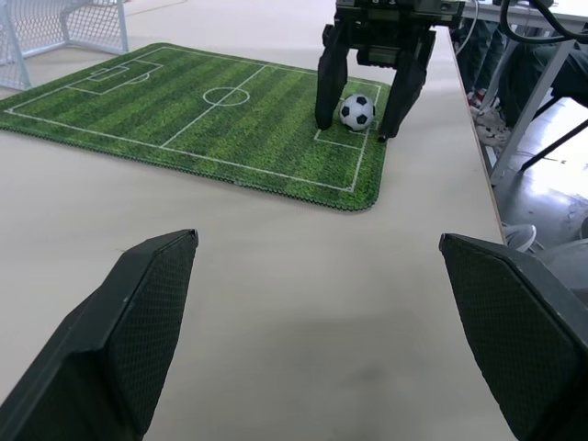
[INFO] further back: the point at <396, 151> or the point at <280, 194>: point at <396, 151>
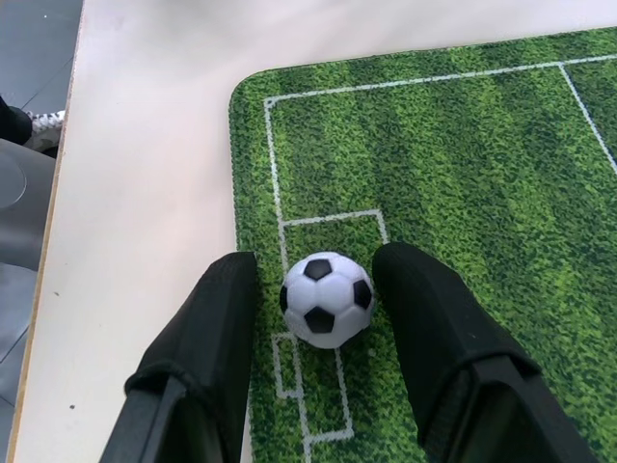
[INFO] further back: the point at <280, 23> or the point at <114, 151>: point at <280, 23>
